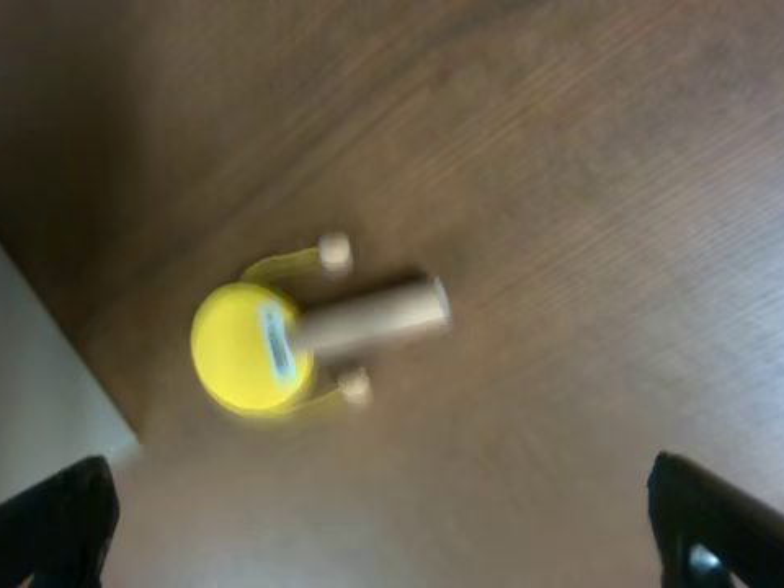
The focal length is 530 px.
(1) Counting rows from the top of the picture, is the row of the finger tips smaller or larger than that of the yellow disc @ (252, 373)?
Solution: The row number is larger for the finger tips.
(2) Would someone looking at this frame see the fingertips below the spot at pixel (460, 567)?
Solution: No.
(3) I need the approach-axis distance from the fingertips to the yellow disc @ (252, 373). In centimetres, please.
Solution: For the fingertips to be even with the yellow disc @ (252, 373), the arm must advance 10.2 centimetres.
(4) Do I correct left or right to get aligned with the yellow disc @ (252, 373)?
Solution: Relative to my fingers, the yellow disc @ (252, 373) is on my left.
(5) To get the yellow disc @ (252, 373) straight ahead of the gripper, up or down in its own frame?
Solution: In gripper coordinates, the vertical direction toward the yellow disc @ (252, 373) is down.
